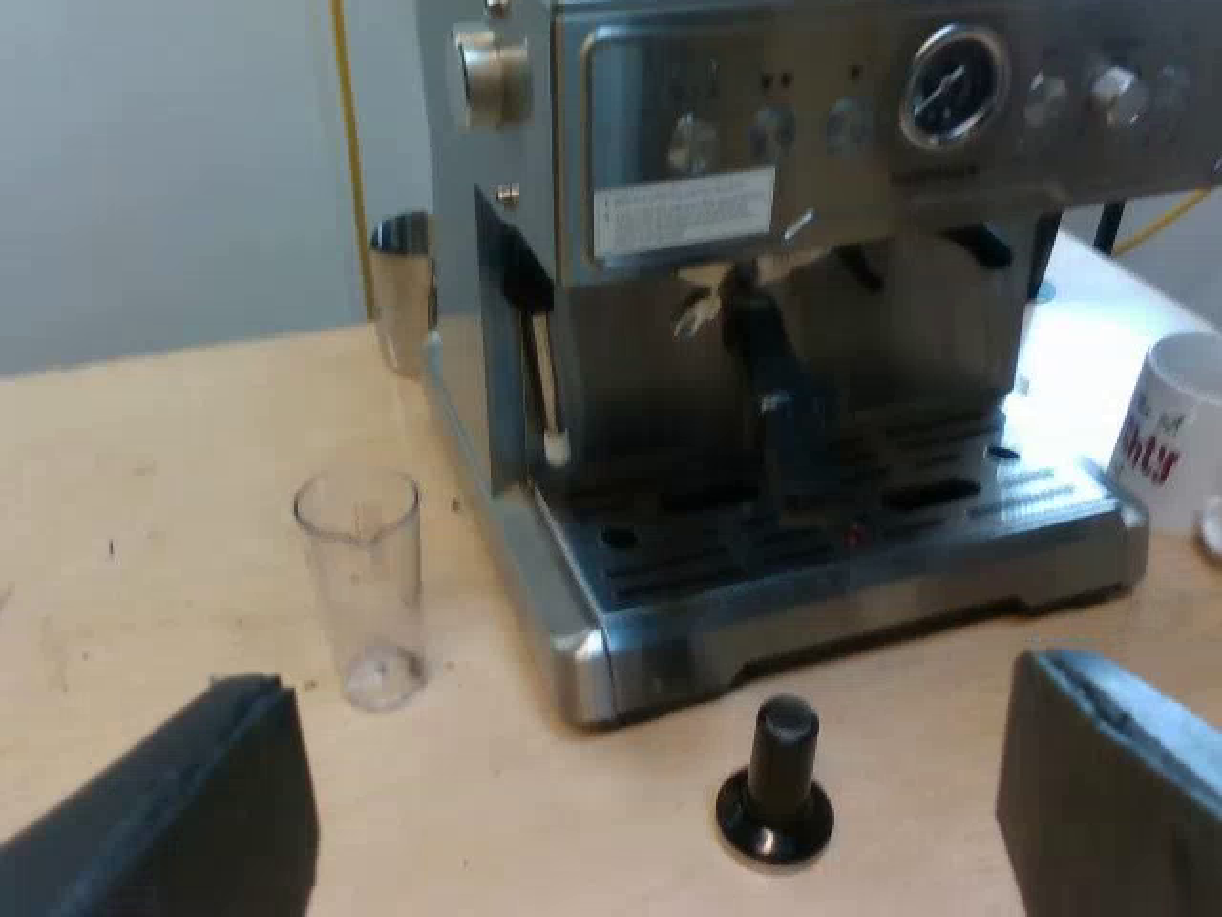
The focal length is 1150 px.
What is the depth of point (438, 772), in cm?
51.4
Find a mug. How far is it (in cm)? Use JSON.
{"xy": [1169, 440], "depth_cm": 63.3}
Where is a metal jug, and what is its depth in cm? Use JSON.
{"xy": [401, 287], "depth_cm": 74.2}
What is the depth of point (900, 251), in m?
0.594
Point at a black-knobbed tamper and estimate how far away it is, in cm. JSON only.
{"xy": [778, 780], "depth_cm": 46.2}
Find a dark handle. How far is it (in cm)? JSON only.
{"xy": [783, 411], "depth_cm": 40.4}
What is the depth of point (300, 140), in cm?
108.6
